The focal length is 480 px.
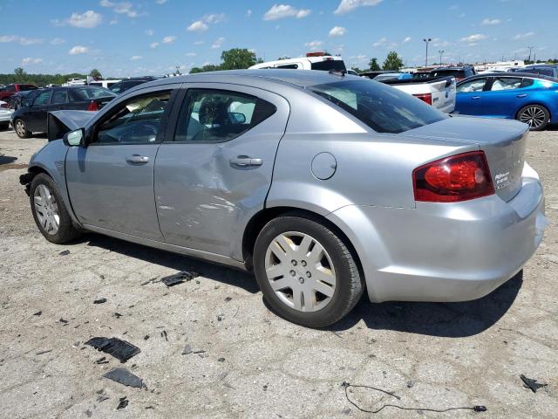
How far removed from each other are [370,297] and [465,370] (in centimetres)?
63

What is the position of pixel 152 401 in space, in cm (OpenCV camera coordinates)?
(-66, 100, 254)

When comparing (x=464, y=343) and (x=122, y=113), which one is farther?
(x=122, y=113)

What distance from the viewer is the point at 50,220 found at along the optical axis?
4969 mm

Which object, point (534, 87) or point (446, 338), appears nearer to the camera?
point (446, 338)

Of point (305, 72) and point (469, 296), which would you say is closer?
point (469, 296)

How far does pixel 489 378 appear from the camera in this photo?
2.57 metres

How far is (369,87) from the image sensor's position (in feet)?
11.9

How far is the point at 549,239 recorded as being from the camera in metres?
4.46

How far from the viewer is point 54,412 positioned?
8.16ft

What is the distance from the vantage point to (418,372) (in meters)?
2.65

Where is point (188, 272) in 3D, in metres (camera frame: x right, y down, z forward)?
(-0.77, 0.54, 4.13)

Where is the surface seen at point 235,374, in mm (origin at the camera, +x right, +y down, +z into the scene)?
(-243, 929, 2723)

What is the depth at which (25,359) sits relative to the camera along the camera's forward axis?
2.99 meters

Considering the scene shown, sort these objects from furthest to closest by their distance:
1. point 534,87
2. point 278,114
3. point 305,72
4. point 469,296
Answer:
point 534,87, point 305,72, point 278,114, point 469,296

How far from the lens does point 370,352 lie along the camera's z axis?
2.86 metres

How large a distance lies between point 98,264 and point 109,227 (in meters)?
0.43

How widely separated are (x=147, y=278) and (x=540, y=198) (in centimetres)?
302

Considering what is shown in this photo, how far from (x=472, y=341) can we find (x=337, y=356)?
2.74 ft

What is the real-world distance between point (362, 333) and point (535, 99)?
35.6 feet

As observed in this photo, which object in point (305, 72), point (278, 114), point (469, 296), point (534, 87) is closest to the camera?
point (469, 296)

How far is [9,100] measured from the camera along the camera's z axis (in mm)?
31469

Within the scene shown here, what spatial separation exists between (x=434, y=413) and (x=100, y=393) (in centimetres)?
174
